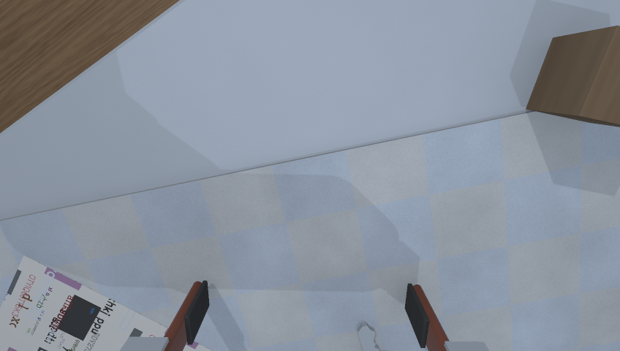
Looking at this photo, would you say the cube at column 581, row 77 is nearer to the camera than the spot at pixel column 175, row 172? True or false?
true

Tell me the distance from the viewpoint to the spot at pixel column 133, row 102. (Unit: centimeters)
Looks like 14.1 cm.

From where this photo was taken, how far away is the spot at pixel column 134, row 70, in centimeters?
Roughly 13.8 cm from the viewpoint.

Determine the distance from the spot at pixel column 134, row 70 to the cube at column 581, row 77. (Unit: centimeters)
About 17.1 cm, straight-line.

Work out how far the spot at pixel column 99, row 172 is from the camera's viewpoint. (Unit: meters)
It's roughly 0.150 m from the lens.

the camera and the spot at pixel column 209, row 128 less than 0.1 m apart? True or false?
false

